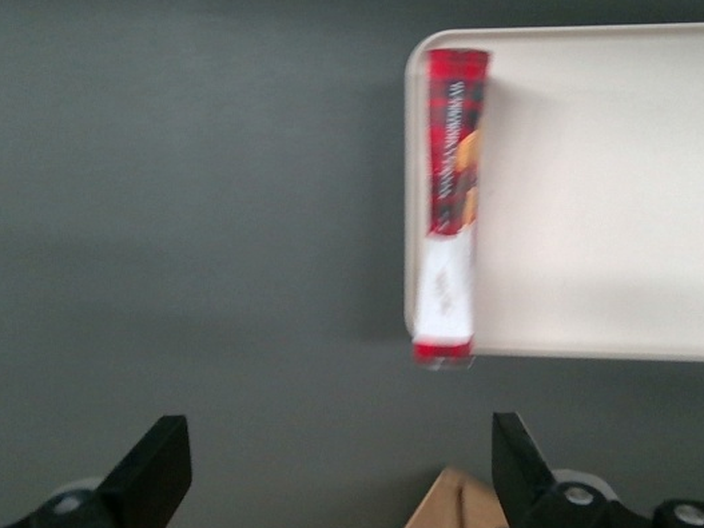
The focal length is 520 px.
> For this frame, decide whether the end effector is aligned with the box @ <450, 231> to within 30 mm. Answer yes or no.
no
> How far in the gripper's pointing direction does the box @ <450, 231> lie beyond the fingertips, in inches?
7.5 in
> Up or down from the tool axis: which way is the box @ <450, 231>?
up
